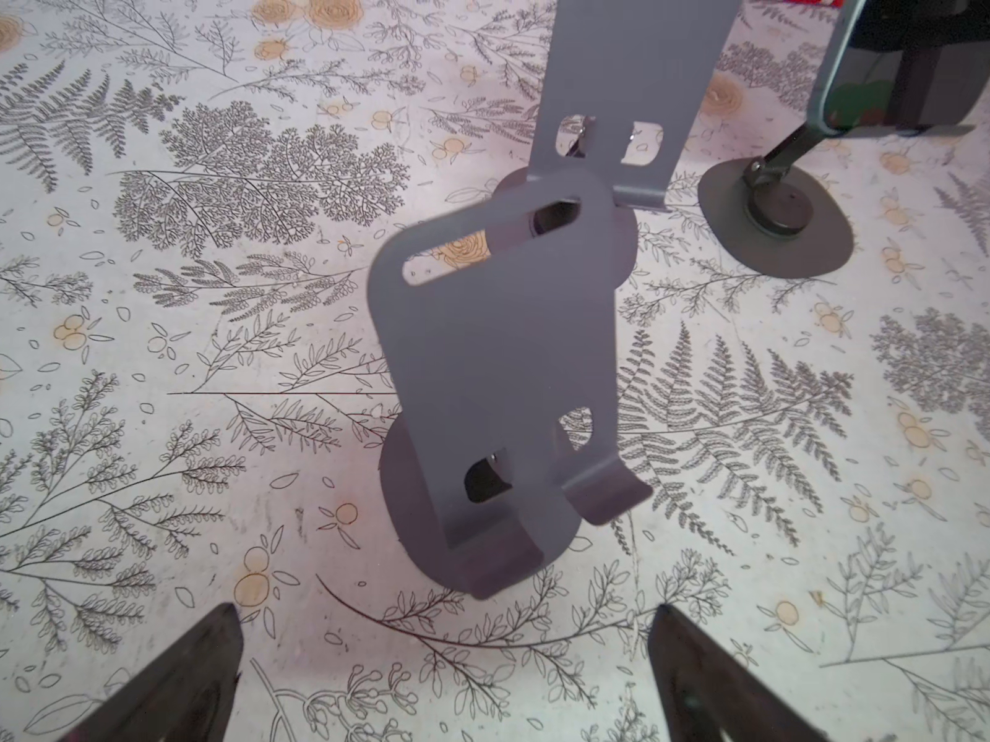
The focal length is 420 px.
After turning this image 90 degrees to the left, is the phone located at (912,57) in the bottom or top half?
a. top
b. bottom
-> a.
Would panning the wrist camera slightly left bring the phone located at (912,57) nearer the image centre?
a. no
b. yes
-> a.
